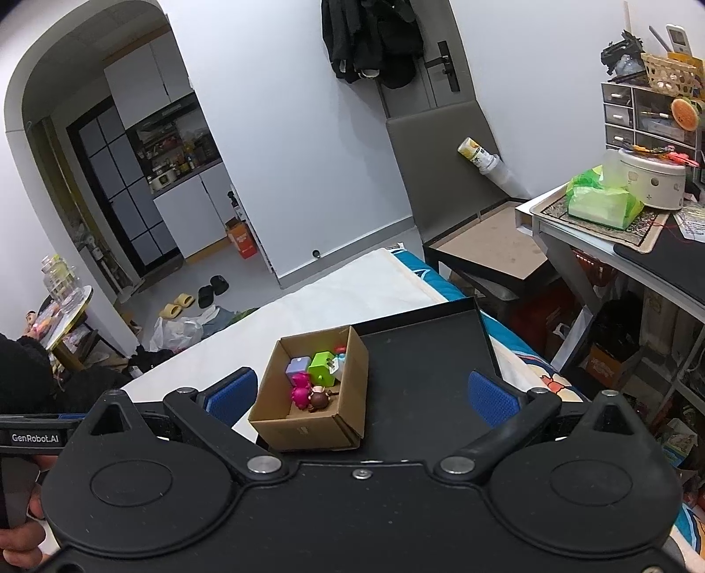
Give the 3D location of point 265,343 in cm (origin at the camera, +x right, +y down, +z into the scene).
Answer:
(-23.2, 12.3, 75.5)

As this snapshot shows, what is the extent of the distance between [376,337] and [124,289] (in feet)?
10.537

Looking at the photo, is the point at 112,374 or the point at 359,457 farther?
the point at 112,374

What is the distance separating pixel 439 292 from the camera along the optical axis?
2.298 ft

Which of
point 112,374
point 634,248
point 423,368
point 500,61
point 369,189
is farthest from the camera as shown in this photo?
point 369,189

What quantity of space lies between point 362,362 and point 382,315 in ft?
0.602

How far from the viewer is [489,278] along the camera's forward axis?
699mm

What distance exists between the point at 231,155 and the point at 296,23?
76.6cm

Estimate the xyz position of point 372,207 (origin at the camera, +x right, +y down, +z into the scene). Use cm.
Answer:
(5.9, -48.0, 184.3)

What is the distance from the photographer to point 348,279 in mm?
862

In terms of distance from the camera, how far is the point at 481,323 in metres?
0.573

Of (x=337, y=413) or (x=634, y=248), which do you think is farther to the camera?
(x=337, y=413)

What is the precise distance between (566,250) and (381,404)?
421mm

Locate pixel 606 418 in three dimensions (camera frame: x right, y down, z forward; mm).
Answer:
(72, 37, 72)

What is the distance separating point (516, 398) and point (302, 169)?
5.535 ft

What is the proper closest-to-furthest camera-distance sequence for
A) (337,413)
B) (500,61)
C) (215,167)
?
(337,413), (500,61), (215,167)

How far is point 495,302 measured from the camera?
67.8 cm

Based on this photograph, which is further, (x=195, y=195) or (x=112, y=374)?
(x=195, y=195)

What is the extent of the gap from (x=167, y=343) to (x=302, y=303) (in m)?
1.025

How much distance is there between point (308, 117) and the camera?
1.477 meters

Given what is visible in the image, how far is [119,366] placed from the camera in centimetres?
148.4

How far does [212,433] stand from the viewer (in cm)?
6.5

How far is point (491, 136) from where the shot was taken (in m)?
0.960
